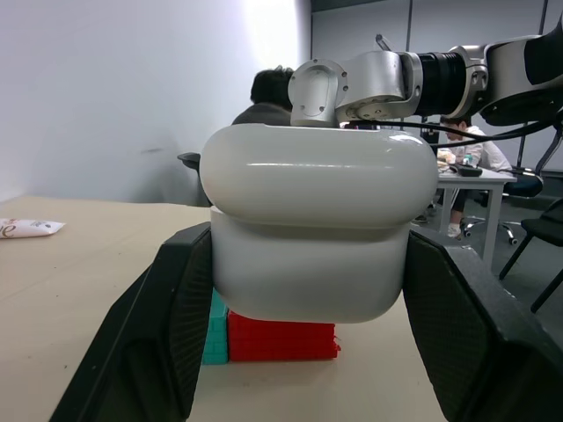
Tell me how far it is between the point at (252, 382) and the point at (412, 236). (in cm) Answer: 17.0 cm
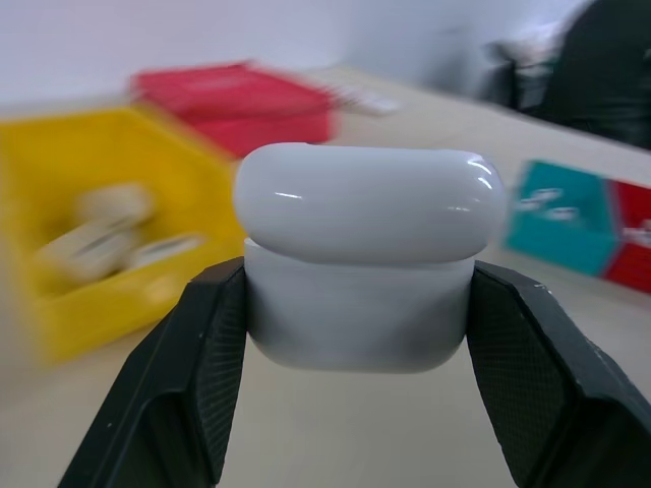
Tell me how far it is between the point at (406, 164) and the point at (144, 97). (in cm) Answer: 50.4 cm
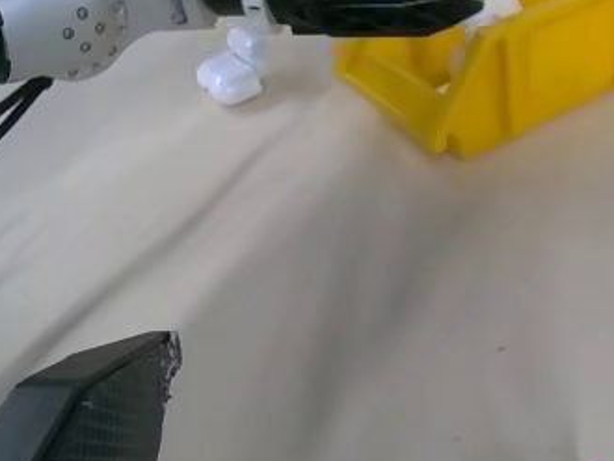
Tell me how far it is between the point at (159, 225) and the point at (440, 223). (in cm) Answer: 16.0 cm
